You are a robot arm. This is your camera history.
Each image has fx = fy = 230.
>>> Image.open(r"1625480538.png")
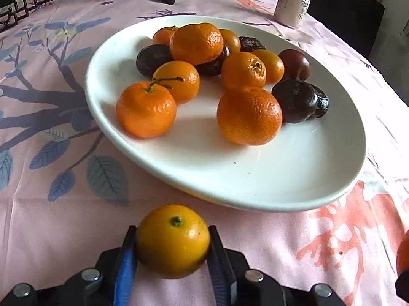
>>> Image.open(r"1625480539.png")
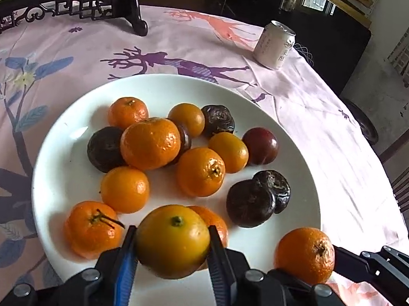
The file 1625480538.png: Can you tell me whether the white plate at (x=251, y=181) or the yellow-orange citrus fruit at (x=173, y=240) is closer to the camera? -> The yellow-orange citrus fruit.
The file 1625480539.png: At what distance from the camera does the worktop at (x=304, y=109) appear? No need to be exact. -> 33 centimetres.
